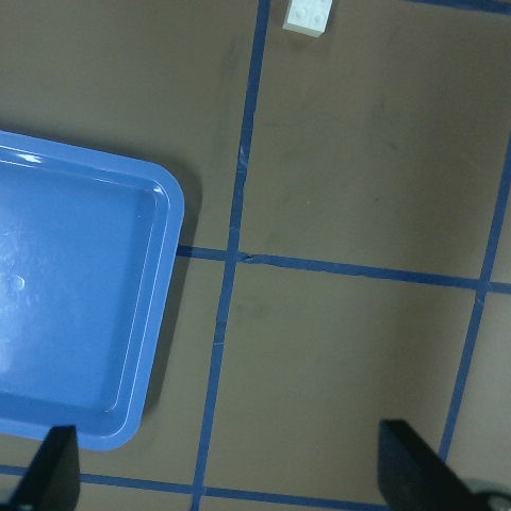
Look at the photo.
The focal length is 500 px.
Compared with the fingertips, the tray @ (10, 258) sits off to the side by 18 cm left.
